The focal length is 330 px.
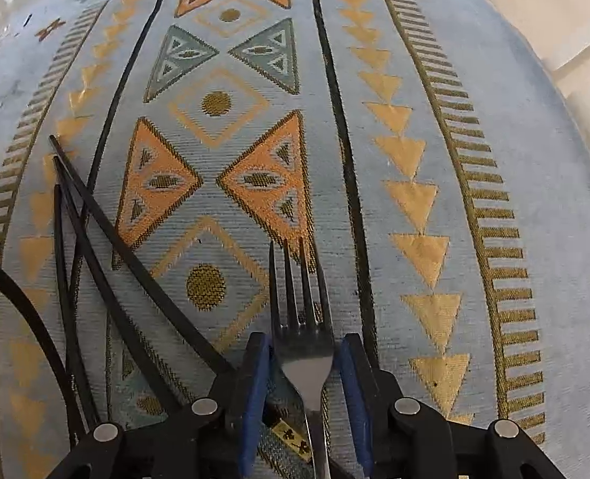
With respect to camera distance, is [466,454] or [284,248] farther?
[284,248]

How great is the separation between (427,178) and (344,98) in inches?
2.55

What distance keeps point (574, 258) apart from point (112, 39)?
1.158ft

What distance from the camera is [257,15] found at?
0.203 metres

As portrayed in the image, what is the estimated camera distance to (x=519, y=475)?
4.4 centimetres

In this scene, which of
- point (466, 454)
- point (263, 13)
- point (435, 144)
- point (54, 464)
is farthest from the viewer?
point (263, 13)

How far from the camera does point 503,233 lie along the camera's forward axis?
0.146m

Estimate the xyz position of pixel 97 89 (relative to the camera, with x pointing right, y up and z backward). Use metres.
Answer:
(-0.131, 0.102, -0.174)

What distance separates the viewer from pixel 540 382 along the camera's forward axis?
11.7 cm

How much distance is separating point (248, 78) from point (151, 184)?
84mm

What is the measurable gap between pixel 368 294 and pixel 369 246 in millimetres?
21

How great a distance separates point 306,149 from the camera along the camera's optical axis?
158 mm

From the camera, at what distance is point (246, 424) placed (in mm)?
71

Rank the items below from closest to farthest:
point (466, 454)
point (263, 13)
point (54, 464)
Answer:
point (466, 454) < point (54, 464) < point (263, 13)

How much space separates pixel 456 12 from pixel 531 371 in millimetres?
297

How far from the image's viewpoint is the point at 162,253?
13.6cm

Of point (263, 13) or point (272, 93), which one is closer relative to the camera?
point (272, 93)

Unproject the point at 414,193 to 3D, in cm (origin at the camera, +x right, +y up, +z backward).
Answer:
(5.8, 2.3, -15.1)

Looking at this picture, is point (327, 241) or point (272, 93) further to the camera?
point (272, 93)

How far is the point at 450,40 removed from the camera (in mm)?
205

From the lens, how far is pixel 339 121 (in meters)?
0.166

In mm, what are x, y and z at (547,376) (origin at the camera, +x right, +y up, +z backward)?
(127, -66, -118)

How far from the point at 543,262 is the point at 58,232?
25.4 centimetres
